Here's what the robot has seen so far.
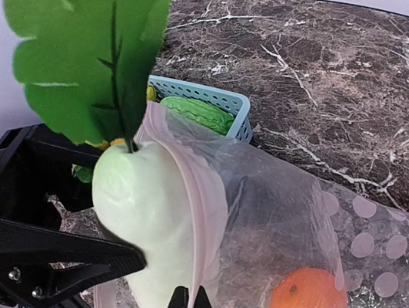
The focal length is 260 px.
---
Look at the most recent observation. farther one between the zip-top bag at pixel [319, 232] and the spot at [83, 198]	The zip-top bag at pixel [319, 232].
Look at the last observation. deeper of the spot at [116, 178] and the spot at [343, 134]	The spot at [343, 134].
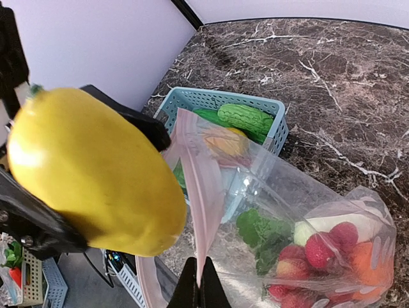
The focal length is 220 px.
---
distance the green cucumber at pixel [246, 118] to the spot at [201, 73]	31 centimeters.
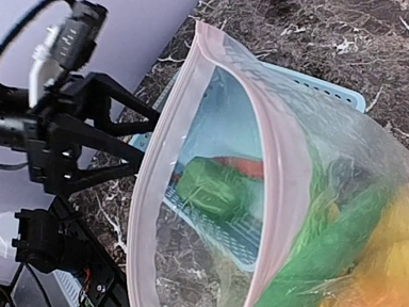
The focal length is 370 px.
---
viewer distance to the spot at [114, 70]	75 centimeters.
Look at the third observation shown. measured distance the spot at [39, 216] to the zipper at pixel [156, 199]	43 centimeters.
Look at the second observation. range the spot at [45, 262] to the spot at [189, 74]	85 centimeters.
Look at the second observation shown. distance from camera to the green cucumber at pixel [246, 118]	37 centimeters.
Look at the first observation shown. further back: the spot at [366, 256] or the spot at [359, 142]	The spot at [359, 142].
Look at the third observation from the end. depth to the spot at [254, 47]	46 centimeters.
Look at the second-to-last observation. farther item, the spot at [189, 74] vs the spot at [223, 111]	The spot at [189, 74].
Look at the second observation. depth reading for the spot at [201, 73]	61 centimeters.
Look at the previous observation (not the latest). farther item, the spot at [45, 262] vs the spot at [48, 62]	The spot at [45, 262].
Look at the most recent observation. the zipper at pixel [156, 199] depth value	17 centimeters.
